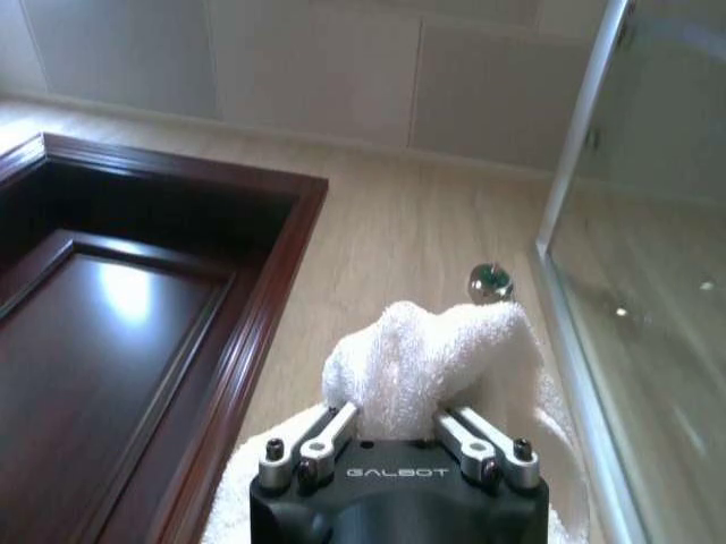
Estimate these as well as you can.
the point at (498,32) camera depth: 39.1 inches.
the point at (589,438) observed depth: 22.5 inches.
depth order the point at (302,40) vs the round chrome wall knob @ (491,282) - farther: The point at (302,40).
depth reading for the point at (422,50): 40.6 inches.
distance camera to the point at (269,51): 41.7 inches.
